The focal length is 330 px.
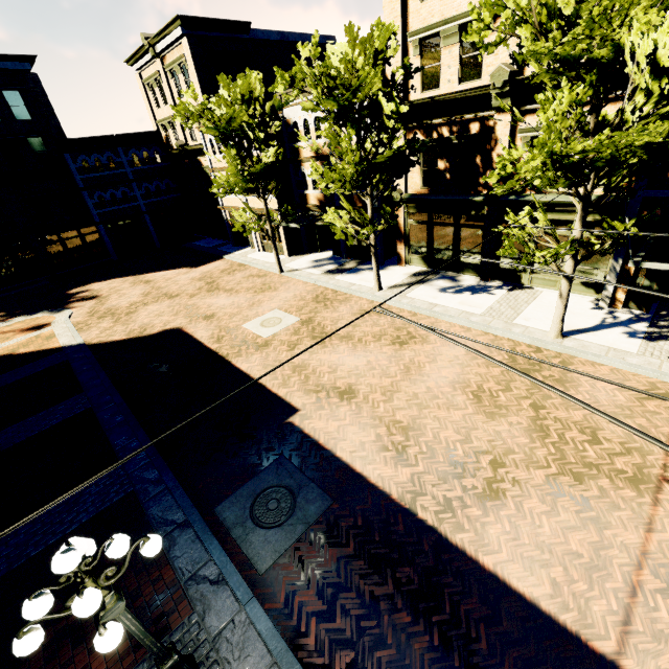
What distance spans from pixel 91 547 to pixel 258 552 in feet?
11.8

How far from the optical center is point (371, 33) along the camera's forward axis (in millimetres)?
11844

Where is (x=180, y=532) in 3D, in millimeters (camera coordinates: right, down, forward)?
(-3407, 4377, 7391)

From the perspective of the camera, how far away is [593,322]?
40.2ft

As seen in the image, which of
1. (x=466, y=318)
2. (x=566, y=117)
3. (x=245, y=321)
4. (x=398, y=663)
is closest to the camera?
(x=398, y=663)

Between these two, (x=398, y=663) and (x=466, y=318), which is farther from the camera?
(x=466, y=318)

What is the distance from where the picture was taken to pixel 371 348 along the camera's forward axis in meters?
12.9

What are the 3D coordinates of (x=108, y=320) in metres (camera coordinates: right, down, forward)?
(-12.78, -0.80, 18.89)

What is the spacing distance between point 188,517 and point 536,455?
8.31 meters

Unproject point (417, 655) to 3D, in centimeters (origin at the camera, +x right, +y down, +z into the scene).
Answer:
(131, 507, 528)

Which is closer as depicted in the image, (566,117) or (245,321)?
(566,117)

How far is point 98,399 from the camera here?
1213cm

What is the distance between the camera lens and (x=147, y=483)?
8.65 metres

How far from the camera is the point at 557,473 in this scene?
7.59 m

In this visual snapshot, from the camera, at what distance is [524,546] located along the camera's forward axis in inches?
252

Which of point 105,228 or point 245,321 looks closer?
point 245,321

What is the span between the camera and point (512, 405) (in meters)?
9.52

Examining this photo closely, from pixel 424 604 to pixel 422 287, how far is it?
1332 centimetres

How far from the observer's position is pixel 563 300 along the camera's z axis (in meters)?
11.1

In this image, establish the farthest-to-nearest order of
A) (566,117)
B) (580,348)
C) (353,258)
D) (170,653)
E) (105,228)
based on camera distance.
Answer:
(105,228), (353,258), (580,348), (566,117), (170,653)

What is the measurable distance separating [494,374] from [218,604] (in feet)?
30.6

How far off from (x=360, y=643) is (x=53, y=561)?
4771mm

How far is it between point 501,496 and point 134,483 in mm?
8966
